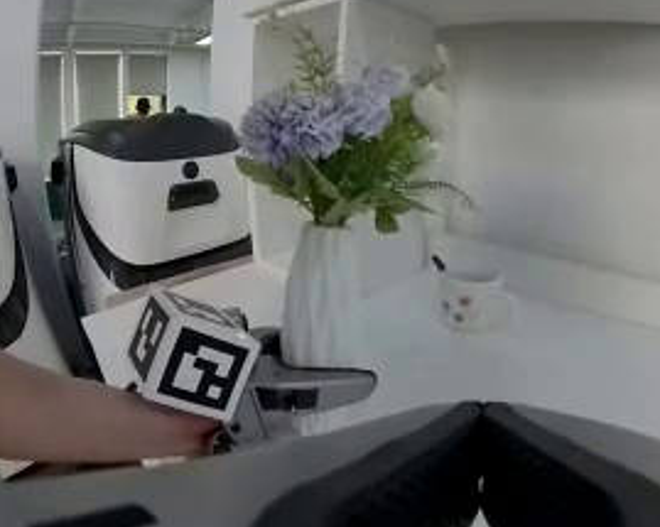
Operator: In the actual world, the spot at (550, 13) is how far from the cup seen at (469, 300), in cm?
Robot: About 46.6 centimeters
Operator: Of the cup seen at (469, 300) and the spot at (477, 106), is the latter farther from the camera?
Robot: Yes
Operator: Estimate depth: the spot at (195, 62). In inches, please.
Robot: About 194.1 inches
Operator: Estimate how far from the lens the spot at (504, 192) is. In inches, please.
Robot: About 25.3 inches
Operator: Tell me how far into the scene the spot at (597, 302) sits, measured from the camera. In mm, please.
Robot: About 528 millimeters
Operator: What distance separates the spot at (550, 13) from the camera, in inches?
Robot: About 16.6 inches
